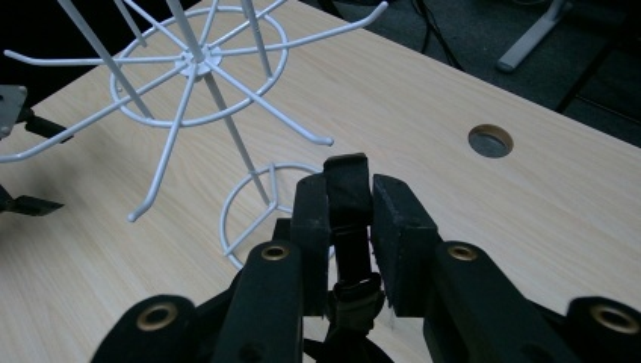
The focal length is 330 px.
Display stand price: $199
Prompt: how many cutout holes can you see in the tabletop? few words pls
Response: just one hole

Prompt: Tell me if point column 588, row 32 is farther away than point column 183, row 121. Yes or no?
Response: yes

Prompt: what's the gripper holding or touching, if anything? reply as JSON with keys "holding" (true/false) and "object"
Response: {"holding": true, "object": "black strap"}

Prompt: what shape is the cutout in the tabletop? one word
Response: round

Prompt: Quick one: point column 180, row 294 or point column 404, row 280, which is farther out from the camera?
Response: point column 180, row 294

Prompt: Looking at this photo, is the strap at column 346, row 177 or point column 584, row 192 farther from where the picture was taken?
Response: point column 584, row 192

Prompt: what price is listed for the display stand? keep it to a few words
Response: $199

